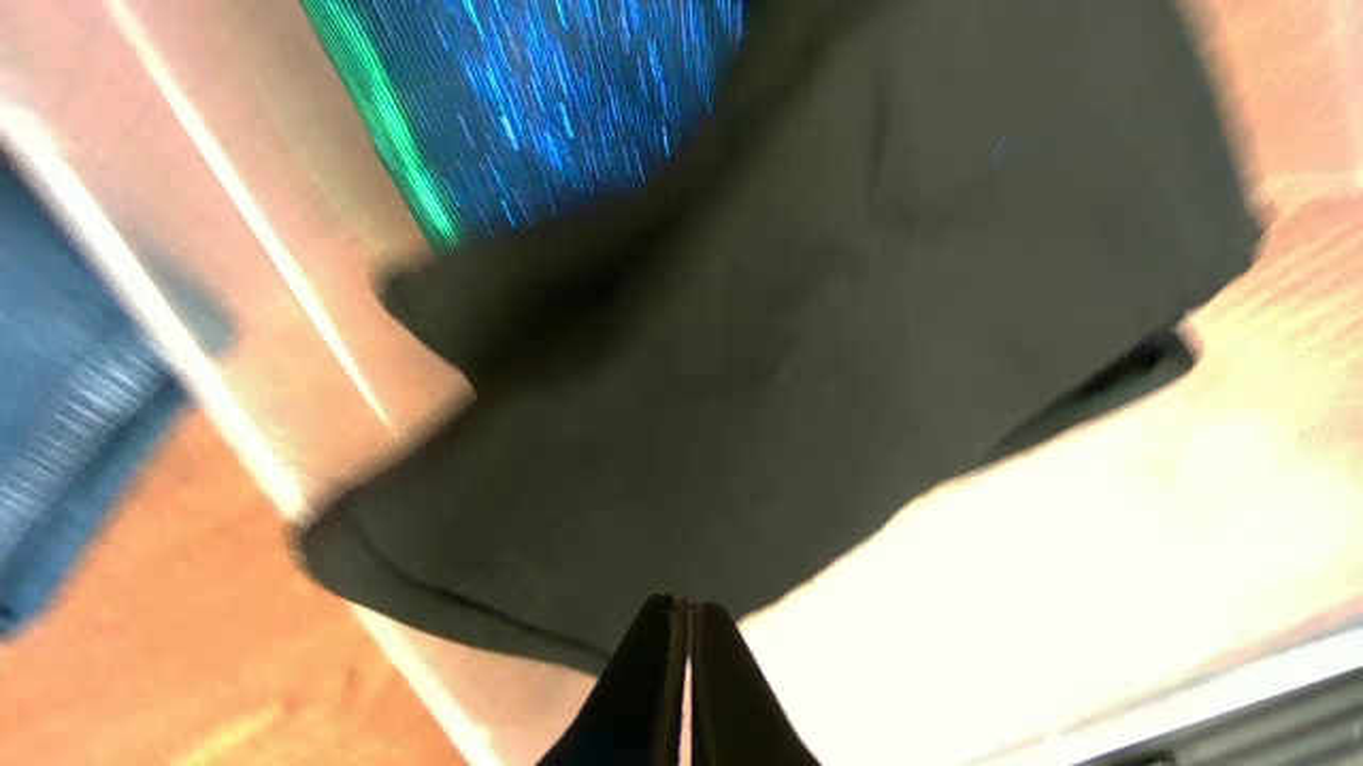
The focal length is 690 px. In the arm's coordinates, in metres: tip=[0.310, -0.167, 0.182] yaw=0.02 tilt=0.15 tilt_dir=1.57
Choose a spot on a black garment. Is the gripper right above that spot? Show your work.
Black garment: at (759, 347)
Where the gripper would land: (681, 384)
Gap right in the picture ≈ 0.022 m
Gap up in the picture ≈ 0.012 m
Picture right, in the arm's axes = (cos(yaw), sin(yaw)) = (cos(0.02), sin(0.02)) = (1.000, 0.020)
Picture up, in the arm's axes = (-sin(yaw), cos(yaw)) = (-0.020, 1.000)
Move = gap right × picture right + gap up × picture up = 0.022 × (1.000, 0.020) + 0.012 × (-0.020, 1.000) = (0.022, 0.012) m
New position = tip + move = (0.310, -0.167) + (0.022, 0.012) = (0.332, -0.155) m
Distance to move = √(0.022² + 0.012²) = 0.025 m
Lined up (within 0.02 m)? 0.025 ≥ 0.02, so no
